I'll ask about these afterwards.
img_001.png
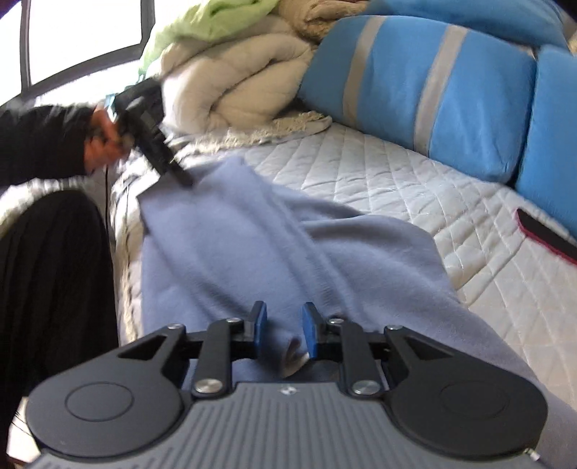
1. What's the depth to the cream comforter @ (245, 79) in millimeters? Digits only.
607
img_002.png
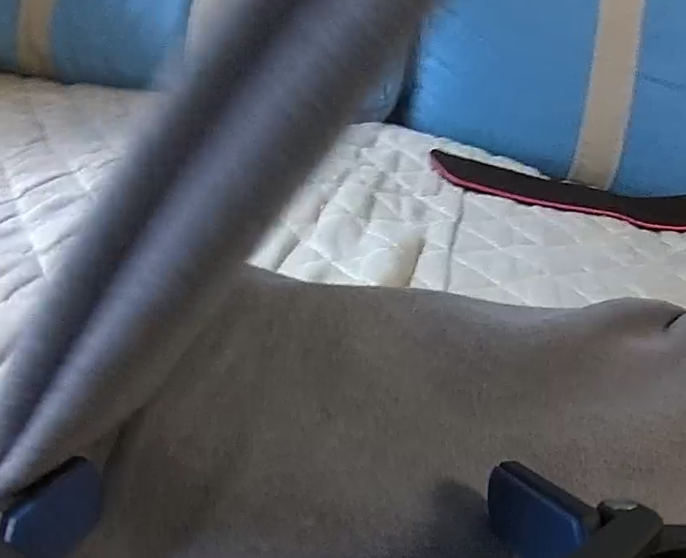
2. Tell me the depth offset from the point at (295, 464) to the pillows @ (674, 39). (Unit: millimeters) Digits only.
381
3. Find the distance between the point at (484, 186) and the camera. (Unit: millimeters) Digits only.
482
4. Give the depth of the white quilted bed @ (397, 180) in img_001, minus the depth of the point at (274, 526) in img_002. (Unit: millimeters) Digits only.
261
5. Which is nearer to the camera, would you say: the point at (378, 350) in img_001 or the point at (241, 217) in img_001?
point at (378, 350) in img_001
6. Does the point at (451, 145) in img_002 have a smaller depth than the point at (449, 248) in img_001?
No
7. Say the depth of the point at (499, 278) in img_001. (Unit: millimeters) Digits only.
206
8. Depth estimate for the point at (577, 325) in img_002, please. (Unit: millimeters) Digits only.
214
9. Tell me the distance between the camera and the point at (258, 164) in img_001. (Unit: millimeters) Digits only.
445
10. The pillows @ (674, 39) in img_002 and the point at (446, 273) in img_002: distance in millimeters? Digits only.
399
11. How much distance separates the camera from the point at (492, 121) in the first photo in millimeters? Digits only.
329
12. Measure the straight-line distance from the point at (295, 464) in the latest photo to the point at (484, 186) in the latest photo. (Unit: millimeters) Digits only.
393
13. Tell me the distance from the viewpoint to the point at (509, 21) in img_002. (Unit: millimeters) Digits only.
542
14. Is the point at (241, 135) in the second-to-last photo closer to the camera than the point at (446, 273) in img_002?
No
